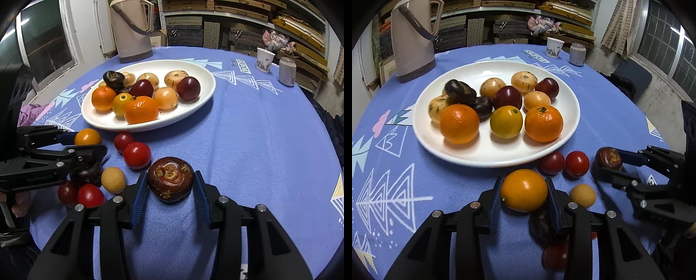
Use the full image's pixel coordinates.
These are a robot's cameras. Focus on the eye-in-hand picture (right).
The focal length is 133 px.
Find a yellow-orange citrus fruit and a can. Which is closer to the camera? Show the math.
Yellow-orange citrus fruit: pixel (524, 190), depth ≈ 9.2 cm
Can: pixel (577, 54), depth ≈ 39.0 cm
Depths: 9.2 < 39.0
Answer: yellow-orange citrus fruit
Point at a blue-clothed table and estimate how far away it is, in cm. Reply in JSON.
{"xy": [599, 112], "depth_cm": 24.4}
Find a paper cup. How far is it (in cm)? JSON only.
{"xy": [554, 47], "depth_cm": 41.1}
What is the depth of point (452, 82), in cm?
12.0
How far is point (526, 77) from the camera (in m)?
0.204
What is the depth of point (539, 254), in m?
0.094
